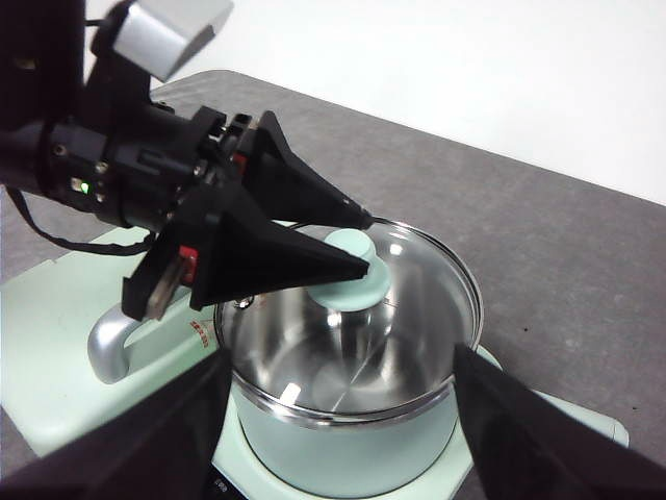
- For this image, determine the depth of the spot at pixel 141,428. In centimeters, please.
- 8.2 cm
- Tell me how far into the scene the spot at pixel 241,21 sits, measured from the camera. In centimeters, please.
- 91.7 cm
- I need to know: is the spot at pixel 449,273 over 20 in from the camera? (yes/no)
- No
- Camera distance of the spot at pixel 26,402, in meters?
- 0.298 m
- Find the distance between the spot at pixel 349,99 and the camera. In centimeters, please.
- 84.0 cm
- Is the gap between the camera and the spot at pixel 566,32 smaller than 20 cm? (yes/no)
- No
